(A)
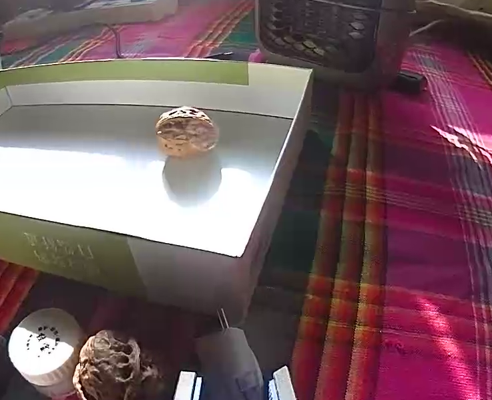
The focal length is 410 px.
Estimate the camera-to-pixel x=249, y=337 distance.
13.7cm

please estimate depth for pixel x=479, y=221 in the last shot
18.3cm

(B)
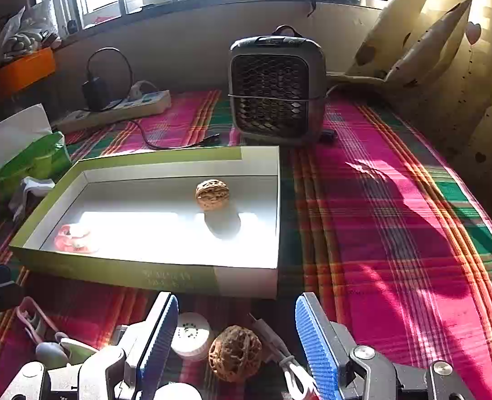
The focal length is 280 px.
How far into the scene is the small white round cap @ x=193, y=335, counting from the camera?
14.4cm

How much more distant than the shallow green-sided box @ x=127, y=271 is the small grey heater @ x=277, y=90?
11.9cm

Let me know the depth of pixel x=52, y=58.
54.7cm

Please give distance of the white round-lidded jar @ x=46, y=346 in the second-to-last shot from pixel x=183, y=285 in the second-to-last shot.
5.0cm

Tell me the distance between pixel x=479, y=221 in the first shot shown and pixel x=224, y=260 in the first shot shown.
13.9cm

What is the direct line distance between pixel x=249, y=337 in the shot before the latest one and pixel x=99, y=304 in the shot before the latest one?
6.0cm

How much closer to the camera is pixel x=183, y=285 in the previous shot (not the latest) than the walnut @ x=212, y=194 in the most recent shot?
11.0cm

